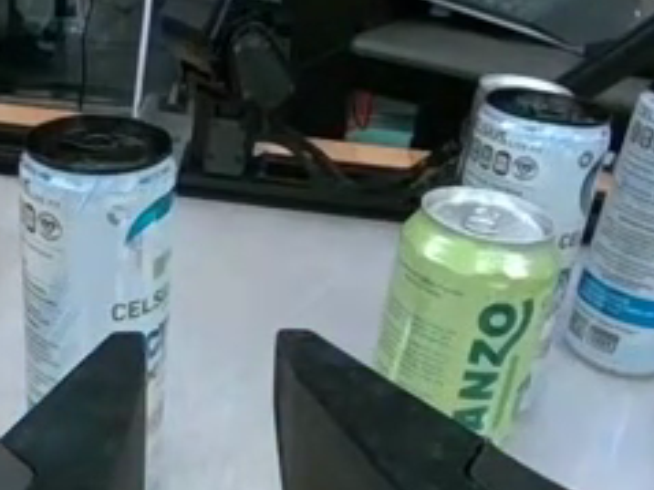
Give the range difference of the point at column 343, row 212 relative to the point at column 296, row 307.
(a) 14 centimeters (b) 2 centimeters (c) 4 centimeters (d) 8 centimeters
(a)
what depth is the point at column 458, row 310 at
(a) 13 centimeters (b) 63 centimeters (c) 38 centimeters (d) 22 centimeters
(c)
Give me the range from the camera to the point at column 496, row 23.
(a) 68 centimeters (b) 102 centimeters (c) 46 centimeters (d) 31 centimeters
(b)
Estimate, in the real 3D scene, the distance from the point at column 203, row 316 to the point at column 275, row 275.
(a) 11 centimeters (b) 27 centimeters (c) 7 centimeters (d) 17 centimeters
(c)
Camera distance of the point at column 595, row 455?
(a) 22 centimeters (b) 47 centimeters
(b)
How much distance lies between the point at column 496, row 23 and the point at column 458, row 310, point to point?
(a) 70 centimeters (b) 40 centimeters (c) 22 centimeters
(a)
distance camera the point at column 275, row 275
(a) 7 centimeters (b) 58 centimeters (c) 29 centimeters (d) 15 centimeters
(b)
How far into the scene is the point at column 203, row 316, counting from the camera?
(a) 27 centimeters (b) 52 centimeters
(b)
